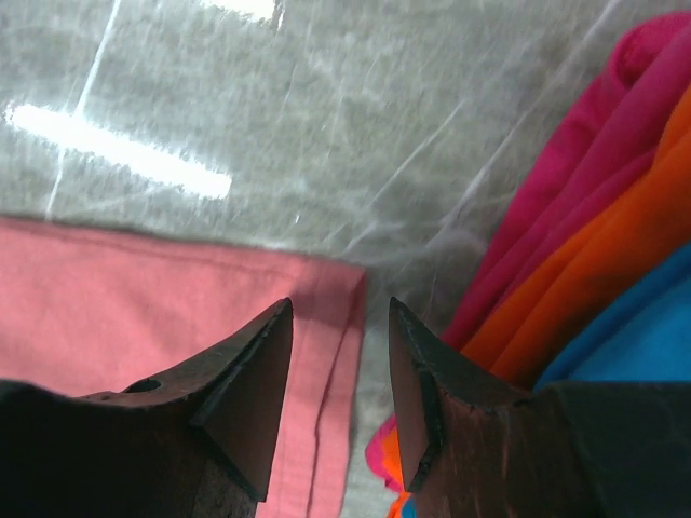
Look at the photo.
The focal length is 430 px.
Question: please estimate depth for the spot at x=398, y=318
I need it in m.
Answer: 0.123 metres

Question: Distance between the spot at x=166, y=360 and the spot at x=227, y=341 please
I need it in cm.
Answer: 9.1 centimetres

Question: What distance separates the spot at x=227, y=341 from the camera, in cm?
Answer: 10.4 centimetres

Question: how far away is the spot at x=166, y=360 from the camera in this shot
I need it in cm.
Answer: 17.7 centimetres

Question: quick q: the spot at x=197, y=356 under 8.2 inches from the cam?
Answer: yes

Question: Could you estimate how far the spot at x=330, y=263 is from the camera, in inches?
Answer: 6.0 inches

